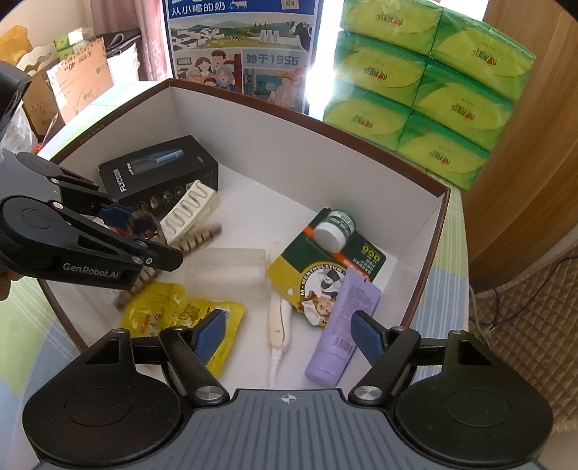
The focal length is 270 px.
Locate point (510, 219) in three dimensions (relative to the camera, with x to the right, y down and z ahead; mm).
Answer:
(559, -76, 506)

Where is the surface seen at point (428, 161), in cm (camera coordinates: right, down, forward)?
(21.6, -13.6, 36.1)

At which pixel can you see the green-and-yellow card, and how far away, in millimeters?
(325, 275), 263 millimeters

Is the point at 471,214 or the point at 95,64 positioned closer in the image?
the point at 471,214

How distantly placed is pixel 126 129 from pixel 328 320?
12.33 inches

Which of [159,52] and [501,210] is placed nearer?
[501,210]

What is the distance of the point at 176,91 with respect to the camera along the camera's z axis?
28.1 cm

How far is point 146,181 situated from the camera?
0.251m

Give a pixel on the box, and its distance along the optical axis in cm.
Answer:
(436,230), 17.4 cm

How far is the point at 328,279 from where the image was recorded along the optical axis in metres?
0.262

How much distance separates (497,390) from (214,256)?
246 mm

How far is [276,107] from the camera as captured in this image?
0.772ft

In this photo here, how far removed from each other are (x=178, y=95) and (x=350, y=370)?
36.2 cm

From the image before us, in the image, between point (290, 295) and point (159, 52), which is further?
point (159, 52)

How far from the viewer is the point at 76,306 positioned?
236mm

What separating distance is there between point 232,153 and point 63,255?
10.27 inches

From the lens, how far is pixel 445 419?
42mm

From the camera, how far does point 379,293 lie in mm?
263

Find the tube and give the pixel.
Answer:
(341, 318)

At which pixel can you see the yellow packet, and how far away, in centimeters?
(173, 307), 23.5 centimeters

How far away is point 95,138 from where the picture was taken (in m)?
0.230
